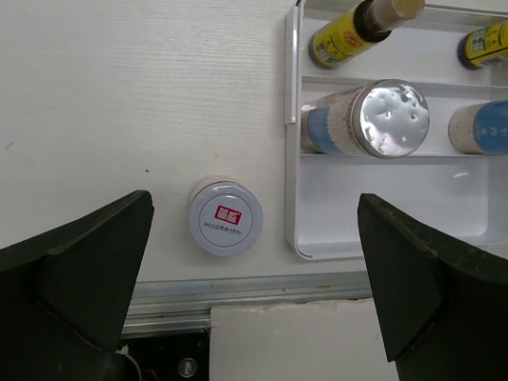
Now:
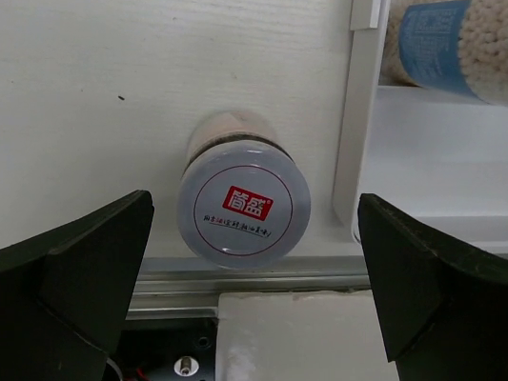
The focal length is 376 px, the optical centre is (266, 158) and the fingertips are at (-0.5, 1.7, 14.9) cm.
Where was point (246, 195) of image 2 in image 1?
[227, 210]
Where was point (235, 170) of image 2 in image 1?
[220, 196]
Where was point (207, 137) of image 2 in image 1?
[202, 186]
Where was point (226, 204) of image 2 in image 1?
[216, 215]
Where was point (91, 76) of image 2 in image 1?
[128, 158]
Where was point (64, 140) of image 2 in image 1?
[108, 199]
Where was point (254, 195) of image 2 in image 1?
[231, 210]
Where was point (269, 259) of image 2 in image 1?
[241, 248]
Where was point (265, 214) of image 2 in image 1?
[237, 221]
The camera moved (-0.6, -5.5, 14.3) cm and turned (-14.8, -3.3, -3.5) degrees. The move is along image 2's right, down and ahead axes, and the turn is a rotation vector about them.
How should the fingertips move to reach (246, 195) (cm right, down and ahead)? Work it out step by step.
In image 1: (227, 210)
Lens distortion: small
Without the rotation = (227, 210) rotated by (14.8, 3.3, 3.5) degrees = (249, 111)
Disparity in y = 111 − 195 = -84 px
Pixels from centre = 111 − 158 = -47 px
Depth = (focal length × move down − pixels from centre × move ahead) ÷ disparity = (376 × (-5.5) − (-47) × 14.3) ÷ (-84) = (-2068 − (-672.1)) ÷ (-84) = -1395.9 ÷ (-84) = 16.6 cm
Right of the camera = (x − centre x) × depth ÷ focal length = (246 − 266) × 16.6 ÷ 376 = -0.9 cm
Down from the camera = (y − centre y) × depth ÷ focal length = (195 − 158) × 16.6 ÷ 376 = 1.6 cm
Offset = (right, down, depth) − fingertips = (-0.9, 1.6, 16.6) − (-0.5, 1.7, 14.9) = (-0.4, -0.1, 1.7) cm
Between the fingers? maybe
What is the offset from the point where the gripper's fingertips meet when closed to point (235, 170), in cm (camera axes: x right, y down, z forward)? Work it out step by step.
In image 1: (220, 196)
Lens distortion: small
Without the rotation = (220, 196) rotated by (14.8, 3.3, 3.5) degrees = (242, 96)
Disparity in y = 96 − 170 = -74 px
Pixels from centre = 96 − 158 = -62 px
Depth = (focal length × move down − pixels from centre × move ahead) ÷ disparity = (376 × (-5.5) − (-62) × 14.3) ÷ (-74) = (-2068 − (-886.6)) ÷ (-74) = -1181.4 ÷ (-74) = 16.0 cm
Right of the camera = (x − centre x) × depth ÷ focal length = (235 − 266) × 16.0 ÷ 376 = -1.3 cm
Down from the camera = (y − centre y) × depth ÷ focal length = (170 − 158) × 16.0 ÷ 376 = 0.5 cm
Offset = (right, down, depth) − fingertips = (-1.3, 0.5, 16.0) − (-0.5, 1.7, 14.9) = (-0.8, -1.2, 1.1) cm
Between the fingers? no
